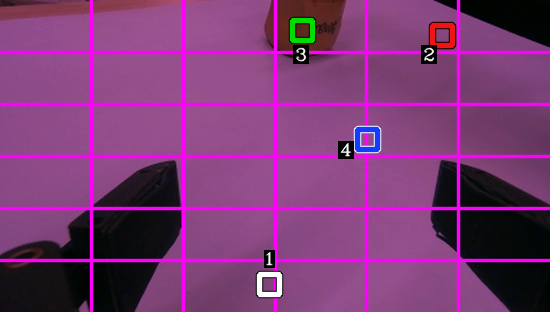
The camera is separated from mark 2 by 0.425 meters.
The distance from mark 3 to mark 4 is 0.137 meters.
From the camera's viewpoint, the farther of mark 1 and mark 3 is mark 3.
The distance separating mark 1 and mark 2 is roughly 0.456 meters.
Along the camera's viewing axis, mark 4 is 0.230 meters out.
